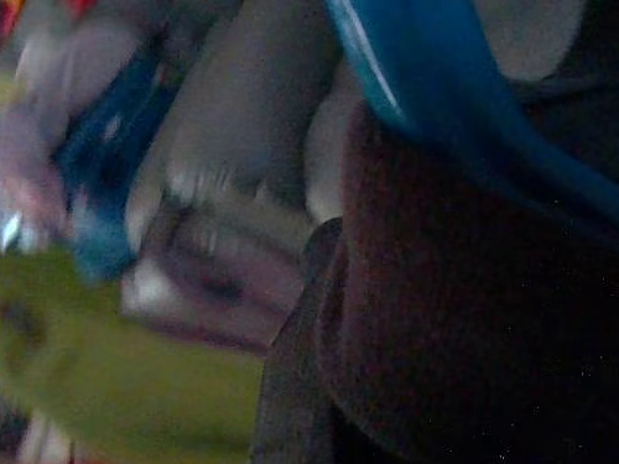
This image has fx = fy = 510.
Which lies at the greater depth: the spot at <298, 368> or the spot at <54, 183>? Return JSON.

{"answer": "spot at <54, 183>"}

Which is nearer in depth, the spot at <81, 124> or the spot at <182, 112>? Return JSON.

{"answer": "spot at <182, 112>"}

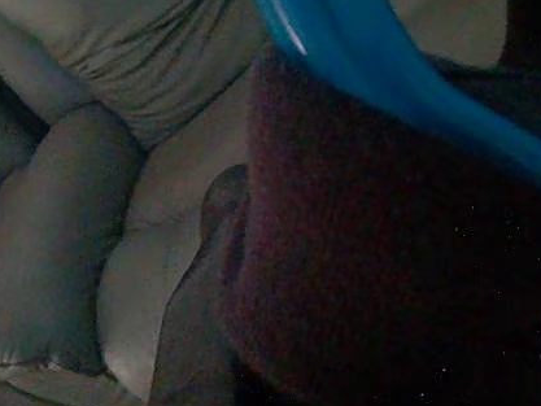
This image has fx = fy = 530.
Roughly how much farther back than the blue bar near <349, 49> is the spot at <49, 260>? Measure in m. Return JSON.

{"answer_m": 0.710}

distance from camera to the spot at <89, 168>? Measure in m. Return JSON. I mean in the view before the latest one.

{"answer_m": 1.009}

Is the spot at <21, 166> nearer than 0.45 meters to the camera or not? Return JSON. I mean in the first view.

{"answer": false}

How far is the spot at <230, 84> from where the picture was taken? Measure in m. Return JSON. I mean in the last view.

{"answer_m": 0.885}

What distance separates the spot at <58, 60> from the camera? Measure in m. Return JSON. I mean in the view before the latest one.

{"answer_m": 1.077}

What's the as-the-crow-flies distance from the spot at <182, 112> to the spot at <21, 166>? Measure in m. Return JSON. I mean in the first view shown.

{"answer_m": 0.312}

